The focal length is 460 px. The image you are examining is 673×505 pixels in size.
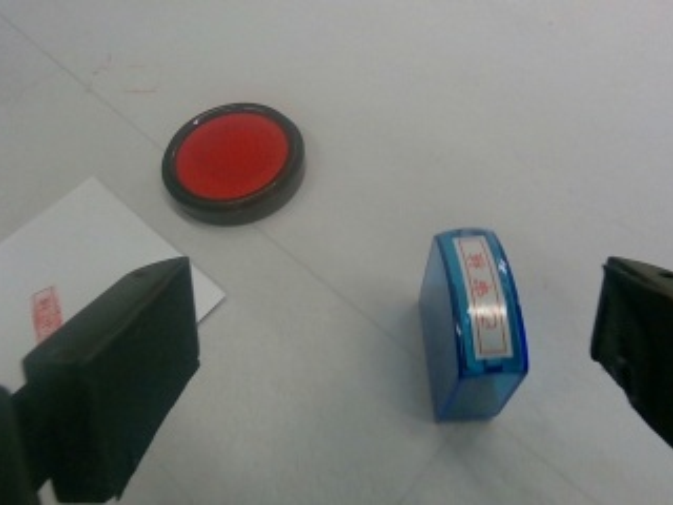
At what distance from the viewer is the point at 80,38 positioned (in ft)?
0.990

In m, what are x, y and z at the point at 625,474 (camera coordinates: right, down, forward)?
(0.100, 0.076, 0.153)

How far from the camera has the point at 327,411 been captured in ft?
0.563

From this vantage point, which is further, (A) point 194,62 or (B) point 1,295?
(A) point 194,62

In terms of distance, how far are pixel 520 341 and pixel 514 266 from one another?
80 mm

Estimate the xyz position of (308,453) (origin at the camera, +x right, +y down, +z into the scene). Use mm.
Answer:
(-10, 72, 165)

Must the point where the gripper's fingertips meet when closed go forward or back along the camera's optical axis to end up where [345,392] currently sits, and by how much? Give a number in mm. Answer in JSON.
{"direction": "forward", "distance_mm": 62}

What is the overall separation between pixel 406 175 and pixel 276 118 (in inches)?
2.83

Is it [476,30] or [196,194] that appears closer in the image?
[196,194]

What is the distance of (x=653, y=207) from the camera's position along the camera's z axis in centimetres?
20.5

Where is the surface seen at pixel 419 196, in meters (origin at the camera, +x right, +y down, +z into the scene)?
(0.040, -0.027, 0.218)

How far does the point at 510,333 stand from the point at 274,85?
20.4 cm

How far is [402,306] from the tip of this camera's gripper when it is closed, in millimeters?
81

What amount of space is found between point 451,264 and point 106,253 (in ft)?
0.531

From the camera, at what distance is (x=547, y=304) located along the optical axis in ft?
0.609

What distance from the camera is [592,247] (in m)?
0.197

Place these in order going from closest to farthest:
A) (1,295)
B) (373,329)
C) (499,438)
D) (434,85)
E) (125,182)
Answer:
(499,438), (373,329), (1,295), (125,182), (434,85)

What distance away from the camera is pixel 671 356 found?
0.074 metres

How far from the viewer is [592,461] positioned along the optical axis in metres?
0.155

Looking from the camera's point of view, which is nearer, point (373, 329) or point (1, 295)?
point (373, 329)

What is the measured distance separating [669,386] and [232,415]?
14.3cm

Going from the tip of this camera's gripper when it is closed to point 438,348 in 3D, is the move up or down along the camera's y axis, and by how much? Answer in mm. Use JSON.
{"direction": "down", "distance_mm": 26}

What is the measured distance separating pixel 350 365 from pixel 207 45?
8.80 inches

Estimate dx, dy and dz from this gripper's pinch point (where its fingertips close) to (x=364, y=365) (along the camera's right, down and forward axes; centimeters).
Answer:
(-0.2, 3.8, 6.7)

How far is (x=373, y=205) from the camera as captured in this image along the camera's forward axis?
217 millimetres

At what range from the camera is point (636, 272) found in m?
0.083

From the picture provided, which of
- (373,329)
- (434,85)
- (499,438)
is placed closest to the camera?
(499,438)
